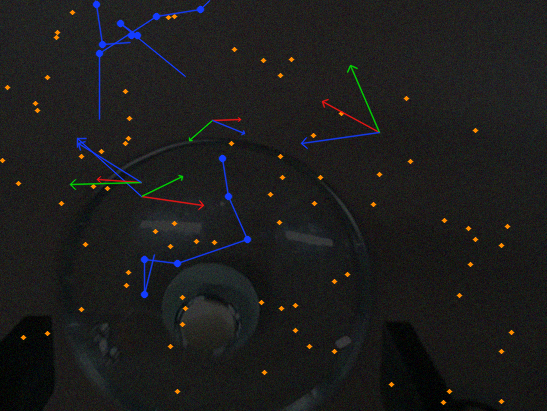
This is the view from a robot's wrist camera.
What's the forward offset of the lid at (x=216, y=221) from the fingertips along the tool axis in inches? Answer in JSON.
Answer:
{"answer_in": 10}
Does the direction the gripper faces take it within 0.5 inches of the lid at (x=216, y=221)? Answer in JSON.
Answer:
{"answer": false}
